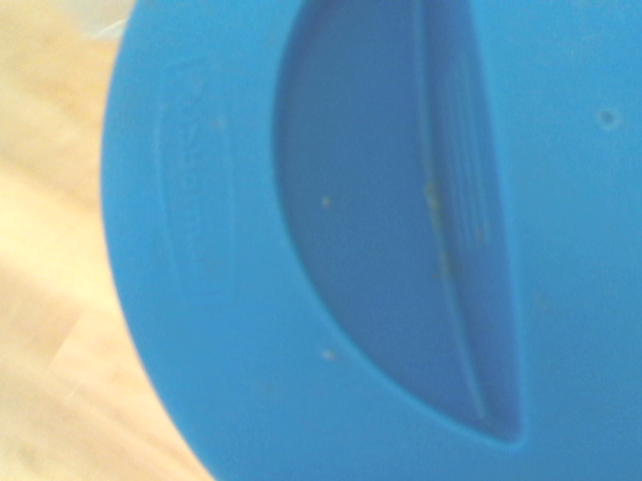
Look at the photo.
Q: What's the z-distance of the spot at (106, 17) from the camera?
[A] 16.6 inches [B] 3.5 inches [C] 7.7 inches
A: A
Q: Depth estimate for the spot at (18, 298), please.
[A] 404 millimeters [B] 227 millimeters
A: A
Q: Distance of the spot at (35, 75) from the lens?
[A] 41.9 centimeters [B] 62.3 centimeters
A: A
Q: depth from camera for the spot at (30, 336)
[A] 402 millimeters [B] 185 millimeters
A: A
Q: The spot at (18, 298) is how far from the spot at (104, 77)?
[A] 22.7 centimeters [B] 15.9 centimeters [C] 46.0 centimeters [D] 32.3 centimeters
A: B
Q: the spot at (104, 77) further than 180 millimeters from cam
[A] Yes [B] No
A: A
